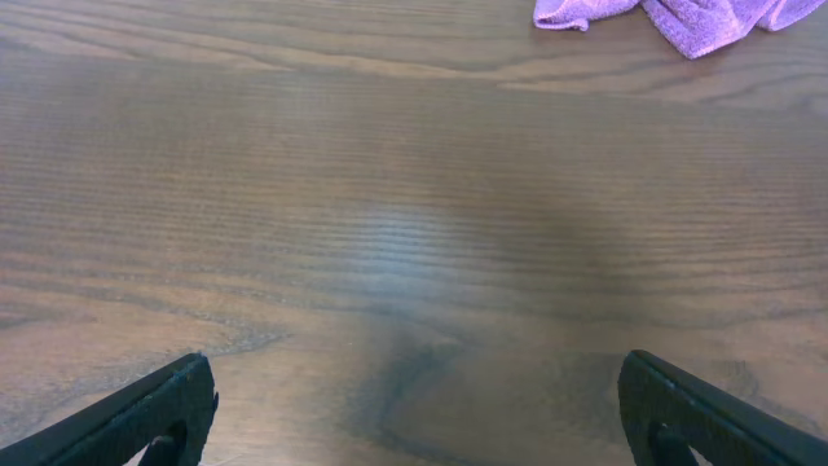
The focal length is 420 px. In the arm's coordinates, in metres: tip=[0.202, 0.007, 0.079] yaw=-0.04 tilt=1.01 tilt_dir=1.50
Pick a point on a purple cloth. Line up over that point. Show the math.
Purple cloth: at (703, 25)
Going straight down, the gripper lands at: (398, 437)
Error right in the image ≈ 0.219 m
Error up in the image ≈ 0.277 m
Image right, in the arm's axes = (cos(yaw), sin(yaw)) = (cos(-0.04), sin(-0.04)) = (0.999, -0.040)
Image up, in the arm's axes = (-sin(yaw), cos(yaw)) = (0.040, 0.999)
Move = error right × image right + error up × image up = 0.219 × (0.999, -0.040) + 0.277 × (0.040, 0.999) = (0.230, 0.268) m
Goal = tip + move = (0.202, 0.007) + (0.230, 0.268) = (0.432, 0.275) m
Distance to move = √(0.230² + 0.268²) = 0.353 m
Lined up already (within 0.02 m)? 0.353 ≥ 0.02, so no
